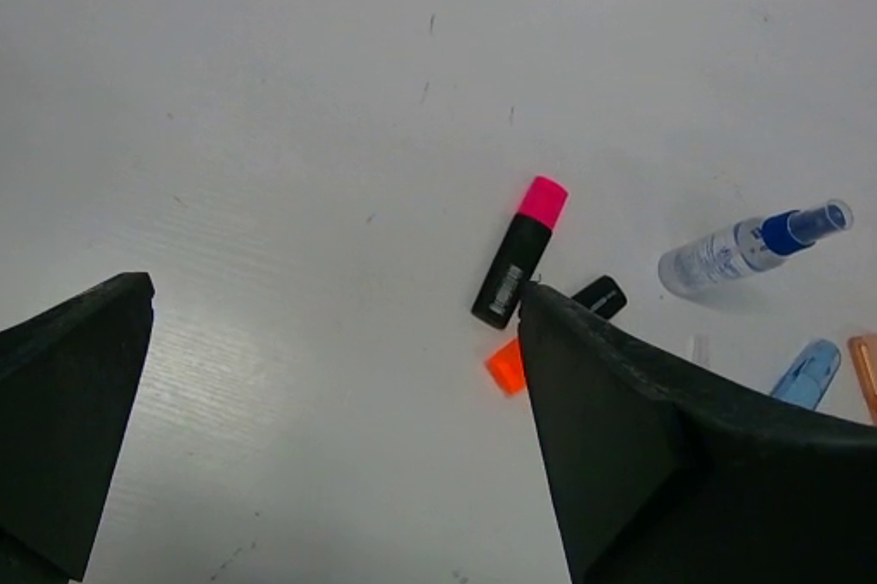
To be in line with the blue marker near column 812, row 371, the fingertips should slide 0.31 meters right.
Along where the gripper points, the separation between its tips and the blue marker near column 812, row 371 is 0.12 meters.
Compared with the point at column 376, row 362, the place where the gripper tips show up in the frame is higher.
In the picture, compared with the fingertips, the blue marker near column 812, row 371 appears lower.
